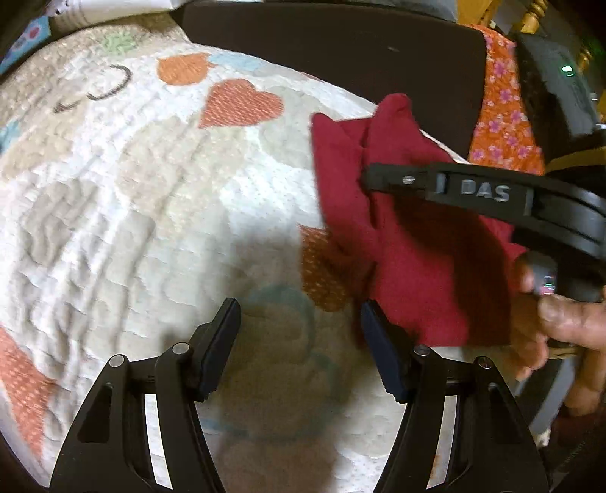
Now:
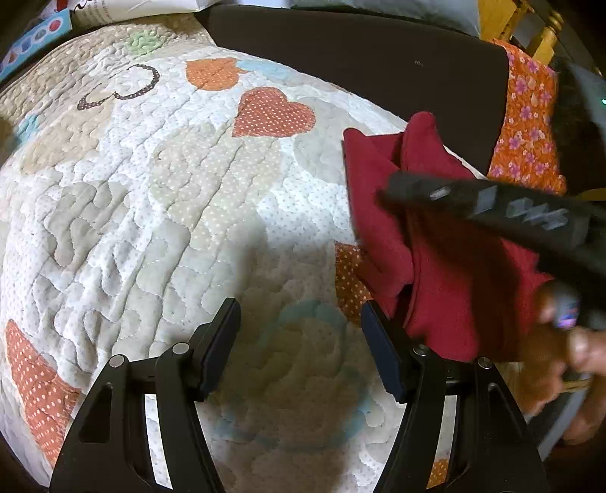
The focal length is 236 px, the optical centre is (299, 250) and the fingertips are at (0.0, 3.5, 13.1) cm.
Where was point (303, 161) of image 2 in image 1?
[268, 148]
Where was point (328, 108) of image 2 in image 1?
[298, 96]
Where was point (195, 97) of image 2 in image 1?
[164, 93]
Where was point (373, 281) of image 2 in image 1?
[339, 264]
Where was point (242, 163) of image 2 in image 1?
[207, 153]
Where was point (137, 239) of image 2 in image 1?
[105, 232]
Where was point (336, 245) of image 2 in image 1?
[301, 229]
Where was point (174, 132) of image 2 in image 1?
[142, 128]
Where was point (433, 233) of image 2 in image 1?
[407, 214]
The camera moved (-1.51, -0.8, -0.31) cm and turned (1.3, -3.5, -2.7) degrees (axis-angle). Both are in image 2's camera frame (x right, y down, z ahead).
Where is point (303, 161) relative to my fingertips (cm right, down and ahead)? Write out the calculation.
Same point in image 1: (268, 148)
Lens distortion: too large to triangulate
Estimated depth ≈ 20.7 cm
Right of the camera ≈ 0.4 cm
Down from the camera ≈ -8.2 cm
From the fingertips = (right, down, depth) - fingertips = (0.4, -8.2, 20.7) - (0.0, 3.5, 13.1) = (0.4, -11.7, 7.6) cm
Between the fingers? no
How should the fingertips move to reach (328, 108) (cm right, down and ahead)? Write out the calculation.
Same point in image 1: (298, 96)
Lens distortion: too large to triangulate
Estimated depth ≈ 24.9 cm
Right of the camera ≈ 3.6 cm
Down from the camera ≈ -17.4 cm
From the fingertips = (right, down, depth) - fingertips = (3.6, -17.4, 24.9) - (0.0, 3.5, 13.1) = (3.6, -20.9, 11.8) cm
Between the fingers? no
